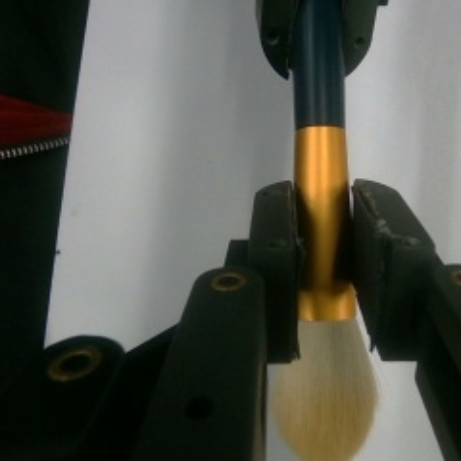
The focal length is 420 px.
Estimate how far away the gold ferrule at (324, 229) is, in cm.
9.0
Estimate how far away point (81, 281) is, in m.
0.189
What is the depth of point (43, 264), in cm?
19.1
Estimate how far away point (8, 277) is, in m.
0.185
